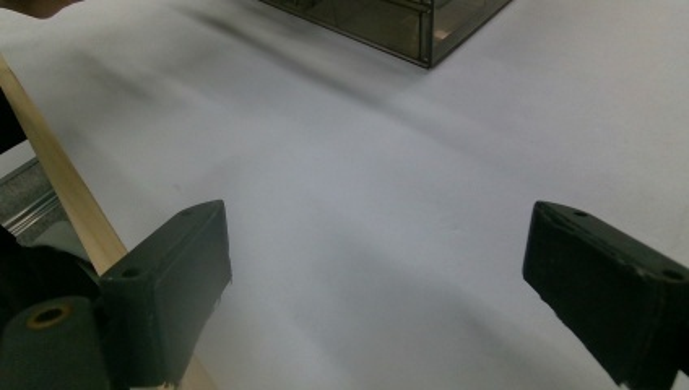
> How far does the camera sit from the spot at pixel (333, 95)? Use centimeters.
Roughly 21.1cm.
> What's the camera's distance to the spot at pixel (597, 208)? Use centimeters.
That's 14.3cm.
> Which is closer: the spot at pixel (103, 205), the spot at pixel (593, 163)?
The spot at pixel (593, 163), by the look of it.
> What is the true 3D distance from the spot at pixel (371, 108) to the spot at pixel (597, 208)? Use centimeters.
Looks like 11.7cm.
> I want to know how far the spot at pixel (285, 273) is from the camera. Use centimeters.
15.1cm, roughly.
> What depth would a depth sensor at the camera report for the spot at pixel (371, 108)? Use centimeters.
Close to 19.9cm.
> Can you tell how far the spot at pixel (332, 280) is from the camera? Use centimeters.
The camera is 14.6cm from the spot at pixel (332, 280).
